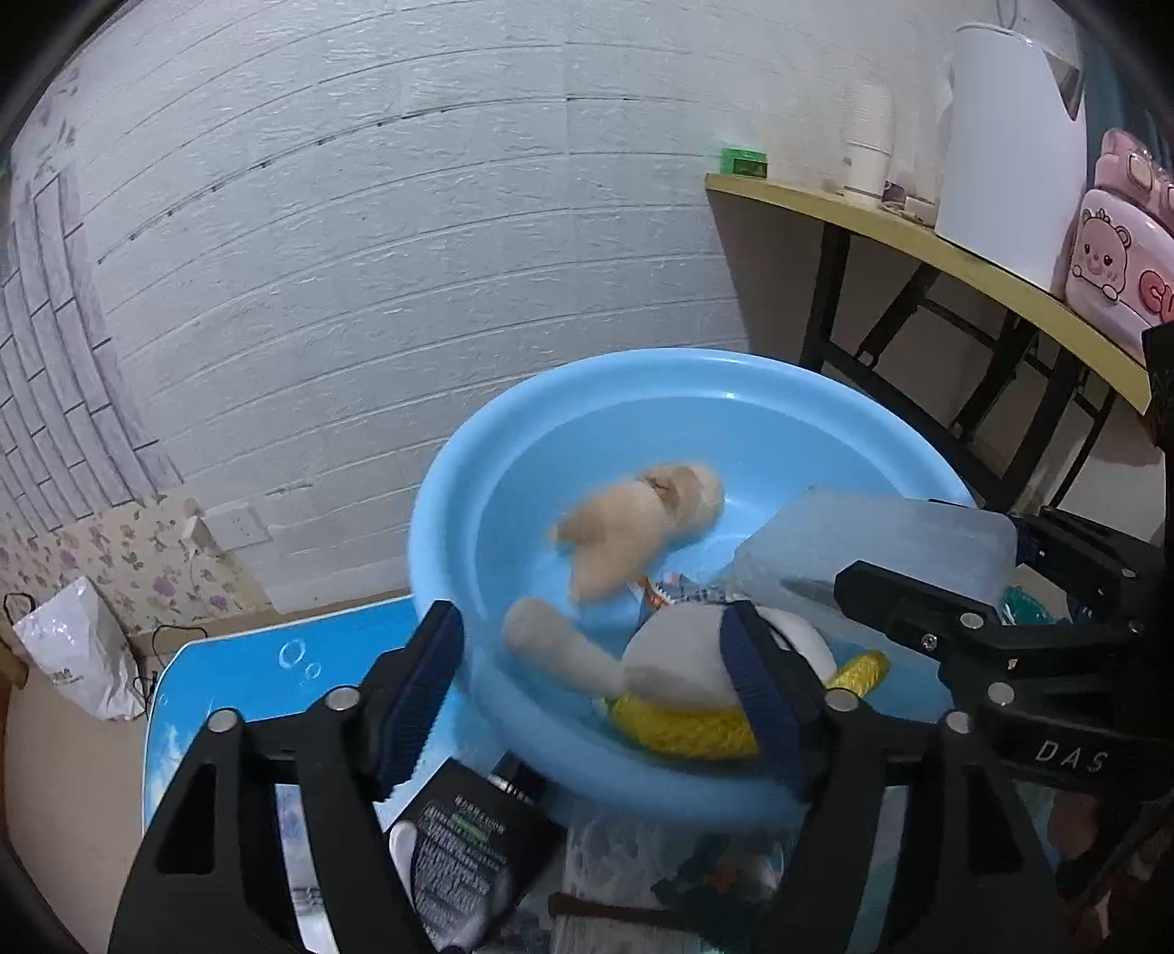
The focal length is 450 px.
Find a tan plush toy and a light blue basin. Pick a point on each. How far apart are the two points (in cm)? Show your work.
Tan plush toy: pixel (639, 518), depth: about 21.8 cm
Light blue basin: pixel (470, 470), depth: about 20.0 cm
Gap in the image plane: about 8.1 cm
Depth gap = 21.8 - 20.0 = 1.8 cm
Total distance = sqrt(gap in the image plane^2 + depth gap^2) = sqrt(8.1^2 + 1.8^2) = 8.3 cm
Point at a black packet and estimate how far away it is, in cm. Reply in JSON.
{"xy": [470, 845], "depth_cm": 13.0}
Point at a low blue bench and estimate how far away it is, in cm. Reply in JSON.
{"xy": [243, 668], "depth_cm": 20.7}
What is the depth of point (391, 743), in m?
0.07
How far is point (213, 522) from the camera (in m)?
0.58
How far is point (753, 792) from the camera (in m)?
0.09
